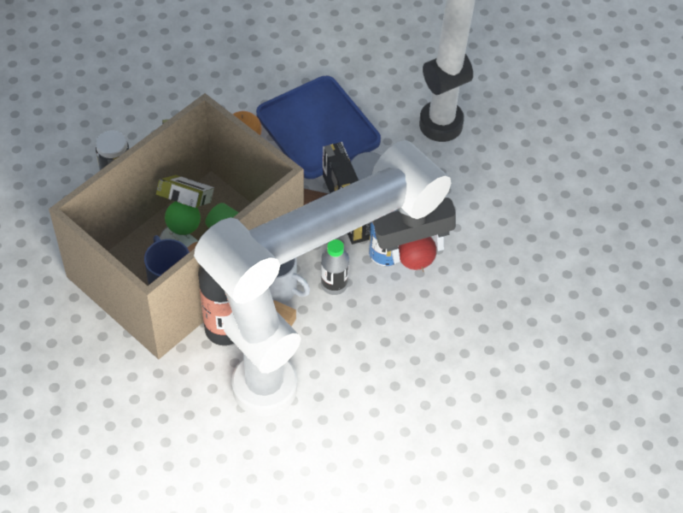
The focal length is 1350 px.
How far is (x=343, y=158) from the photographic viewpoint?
8.630 ft

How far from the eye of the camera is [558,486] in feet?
7.73

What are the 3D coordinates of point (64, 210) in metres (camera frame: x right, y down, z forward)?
(-0.495, -0.082, 2.411)

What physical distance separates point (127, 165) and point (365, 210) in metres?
0.55

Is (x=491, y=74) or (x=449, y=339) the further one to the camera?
(x=491, y=74)

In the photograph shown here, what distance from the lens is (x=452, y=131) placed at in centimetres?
275.9

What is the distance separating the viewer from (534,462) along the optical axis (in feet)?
7.81

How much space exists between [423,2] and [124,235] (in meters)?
0.89

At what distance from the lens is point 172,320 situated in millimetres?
2426

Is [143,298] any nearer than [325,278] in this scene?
Yes

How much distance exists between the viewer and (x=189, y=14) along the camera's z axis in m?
2.97

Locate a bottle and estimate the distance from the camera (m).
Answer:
(335,268), 2.494 m

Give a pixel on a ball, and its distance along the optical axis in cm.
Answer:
[182,218], 252.2 cm

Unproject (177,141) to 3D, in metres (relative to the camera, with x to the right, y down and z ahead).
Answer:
(-0.312, -0.218, 2.558)

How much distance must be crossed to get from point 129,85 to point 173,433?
2.710ft

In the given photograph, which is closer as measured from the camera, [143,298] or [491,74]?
[143,298]

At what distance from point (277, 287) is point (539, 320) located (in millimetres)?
500

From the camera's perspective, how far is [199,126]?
258.7 cm

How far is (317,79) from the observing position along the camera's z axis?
2853mm
